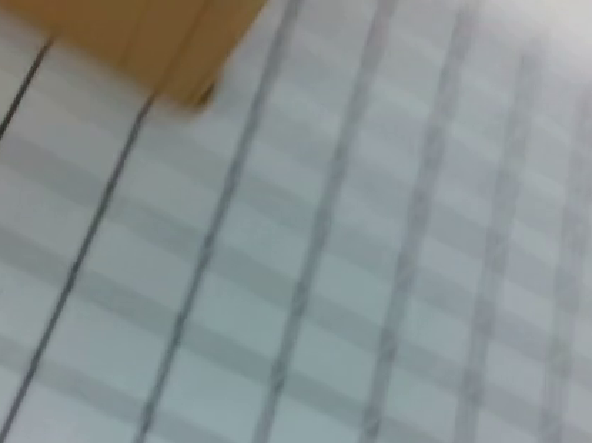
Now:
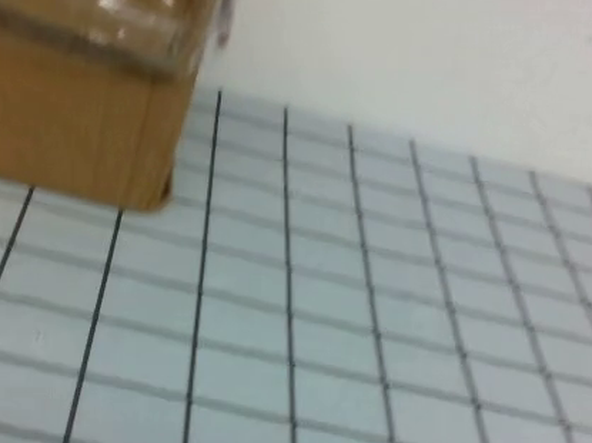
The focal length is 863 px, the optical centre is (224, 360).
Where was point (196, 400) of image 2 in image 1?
[154, 422]
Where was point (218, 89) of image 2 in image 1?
out of view
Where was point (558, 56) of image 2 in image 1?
out of view
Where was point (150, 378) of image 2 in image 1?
[109, 385]
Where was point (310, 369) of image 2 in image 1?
[293, 395]
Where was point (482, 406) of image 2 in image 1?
out of view
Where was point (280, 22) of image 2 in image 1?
out of view
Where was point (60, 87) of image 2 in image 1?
out of view
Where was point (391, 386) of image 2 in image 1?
[376, 431]
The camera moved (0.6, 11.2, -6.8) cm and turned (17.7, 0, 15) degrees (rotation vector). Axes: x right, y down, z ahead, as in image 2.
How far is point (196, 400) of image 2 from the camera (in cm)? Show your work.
Same point in image 1: (154, 422)
Lens distortion: small
Without the rotation = (154, 422) rotated by (-17.7, 0, -15) degrees = (205, 720)
Shift in y = 720 − 400 = 320 px
Pixels from centre = 720 − 360 = 360 px
Depth = (focal length × move down − pixels from centre × move ahead) / shift = (863 × 11.2 − 360 × (-6.8)) / 320 = (9665.6 − (-2448)) / 320 = 12113.6 / 320 = 37.9 cm
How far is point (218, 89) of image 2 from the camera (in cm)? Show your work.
Same point in image 1: out of view, so can't triangulate
Depth by eye ≈ 59.4 cm
